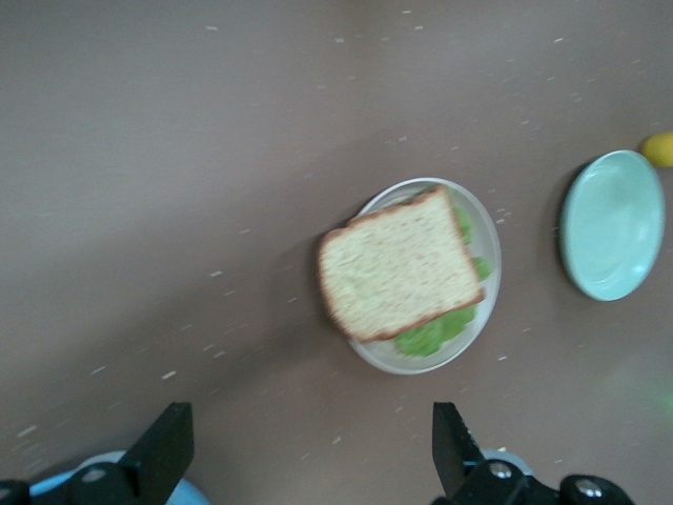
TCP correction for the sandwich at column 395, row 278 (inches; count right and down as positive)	+2, -1
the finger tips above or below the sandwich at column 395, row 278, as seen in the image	below
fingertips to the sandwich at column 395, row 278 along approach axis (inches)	8
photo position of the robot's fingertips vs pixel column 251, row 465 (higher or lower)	higher
